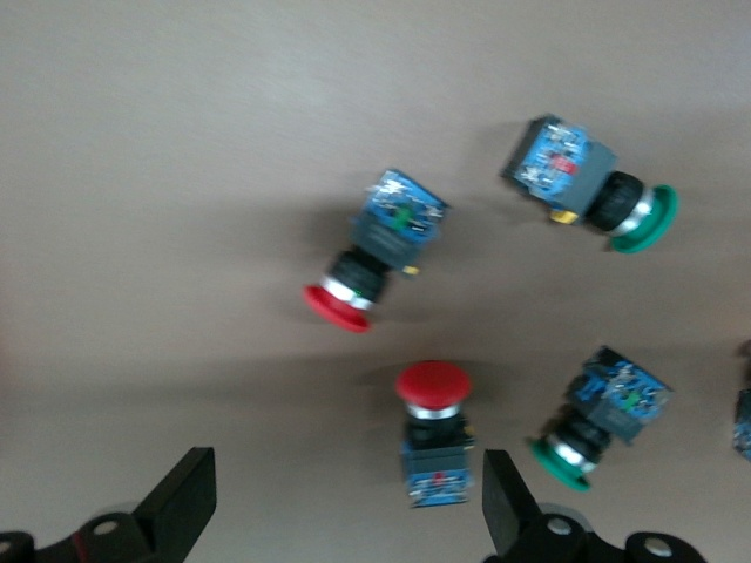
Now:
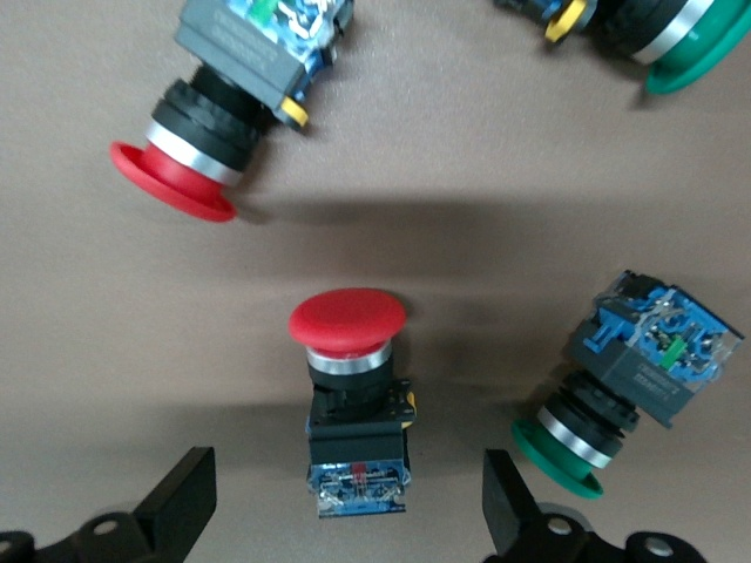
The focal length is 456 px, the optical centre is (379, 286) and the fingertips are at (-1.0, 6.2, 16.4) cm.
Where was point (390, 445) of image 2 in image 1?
[457, 460]
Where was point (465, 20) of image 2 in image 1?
[503, 203]
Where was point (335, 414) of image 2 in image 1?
[426, 443]
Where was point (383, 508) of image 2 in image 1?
[453, 500]
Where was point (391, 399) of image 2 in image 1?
[459, 431]
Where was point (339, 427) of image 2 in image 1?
[427, 451]
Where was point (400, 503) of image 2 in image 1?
[464, 497]
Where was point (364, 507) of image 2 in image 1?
[441, 500]
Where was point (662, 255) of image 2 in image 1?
[625, 334]
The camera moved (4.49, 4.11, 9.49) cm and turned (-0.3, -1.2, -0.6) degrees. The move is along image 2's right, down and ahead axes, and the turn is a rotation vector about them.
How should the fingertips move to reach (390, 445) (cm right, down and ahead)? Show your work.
Same point in image 1: (457, 460)
Lens distortion: small
With the camera's turn undone = (457, 460) rotated by (0.3, 1.2, 0.6) degrees = (465, 459)
Parallax in x = 465 - 390 = 75 px
Pixels from centre = 465 - 379 = 86 px
Depth = (focal length · move right - pixels from centre · move ahead) / parallax = (456 · 4.49 - 86 · 9.49) / 75 = (2047.44 - 816.14) / 75 = 1231.3 / 75 = 16.4 cm
Right of the camera = (x - centre x) · depth / focal length = (390 - 379) · 16.4 / 456 = 0.4 cm
Down from the camera = (y - centre y) · depth / focal length = (445 - 286) · 16.4 / 456 = 5.7 cm
Offset = (right, down, depth) - fingertips = (0.4, 5.7, 16.4) - (-1.0, 6.2, 16.4) = (1.4, -0.5, 0.0) cm
If I closed now, would that point be between the fingertips? yes
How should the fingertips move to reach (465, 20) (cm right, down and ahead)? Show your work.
Same point in image 1: (503, 203)
Lens distortion: small
With the camera's turn undone = (503, 203) rotated by (0.3, 1.2, 0.6) degrees = (514, 201)
Parallax in y = 201 - 20 = 181 px
Pixels from centre = 201 - 286 = -85 px
Depth = (focal length · move down - pixels from centre · move ahead) / parallax = (456 · 4.11 - (-85) · 9.49) / 181 = (1874.16 - (-806.65)) / 181 = 2680.81 / 181 = 14.8 cm
Right of the camera = (x - centre x) · depth / focal length = (465 - 379) · 14.8 / 456 = 2.8 cm
Down from the camera = (y - centre y) · depth / focal length = (20 - 286) · 14.8 / 456 = -8.6 cm
Offset = (right, down, depth) - fingertips = (2.8, -8.6, 14.8) - (-1.0, 6.2, 16.4) = (3.8, -14.8, -1.6) cm
If I closed now, would that point be between the fingertips? no
